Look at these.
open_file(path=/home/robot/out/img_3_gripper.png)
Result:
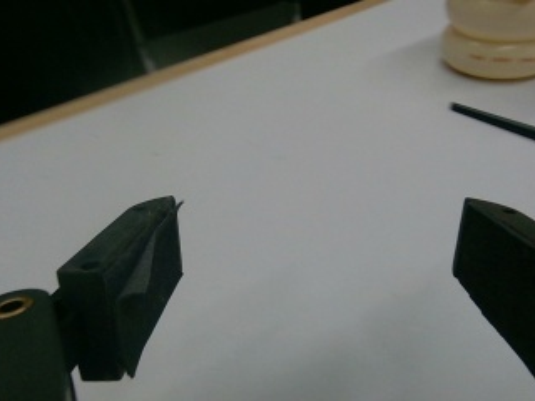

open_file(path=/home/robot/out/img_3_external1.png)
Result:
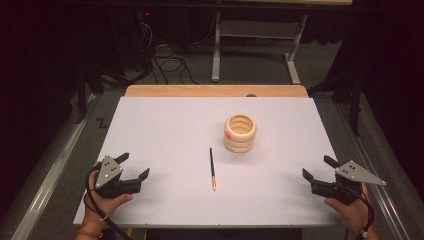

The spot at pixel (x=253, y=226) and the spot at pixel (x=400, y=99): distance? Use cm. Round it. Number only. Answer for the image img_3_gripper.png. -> 18
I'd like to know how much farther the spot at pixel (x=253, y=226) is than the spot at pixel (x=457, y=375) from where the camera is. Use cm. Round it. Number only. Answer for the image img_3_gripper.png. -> 8
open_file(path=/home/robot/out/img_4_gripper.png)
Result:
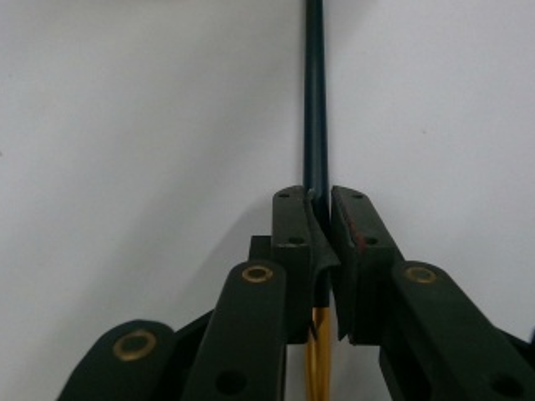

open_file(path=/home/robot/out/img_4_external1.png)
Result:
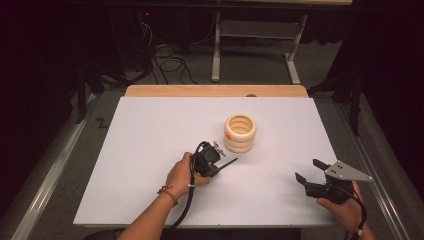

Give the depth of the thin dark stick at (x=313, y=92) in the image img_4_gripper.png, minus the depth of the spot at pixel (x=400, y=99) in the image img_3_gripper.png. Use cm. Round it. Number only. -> -20
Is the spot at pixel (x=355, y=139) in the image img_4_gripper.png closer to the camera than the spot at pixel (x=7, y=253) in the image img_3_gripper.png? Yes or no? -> Yes.
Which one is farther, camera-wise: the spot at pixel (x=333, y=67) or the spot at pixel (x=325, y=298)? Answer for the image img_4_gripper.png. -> spot at pixel (x=333, y=67)
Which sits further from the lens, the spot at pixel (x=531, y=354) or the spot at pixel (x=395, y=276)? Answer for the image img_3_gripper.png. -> spot at pixel (x=395, y=276)
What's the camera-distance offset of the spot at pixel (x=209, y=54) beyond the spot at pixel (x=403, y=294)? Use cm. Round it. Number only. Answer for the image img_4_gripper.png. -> 6
